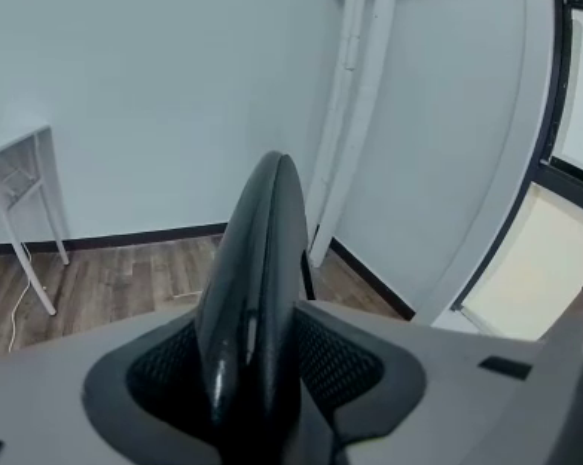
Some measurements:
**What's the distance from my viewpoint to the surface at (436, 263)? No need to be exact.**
103 cm

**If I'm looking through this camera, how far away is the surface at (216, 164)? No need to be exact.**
120 cm

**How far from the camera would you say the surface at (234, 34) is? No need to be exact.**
84 cm

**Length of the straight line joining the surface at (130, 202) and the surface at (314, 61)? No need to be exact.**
139 cm

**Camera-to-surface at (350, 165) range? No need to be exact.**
107 cm

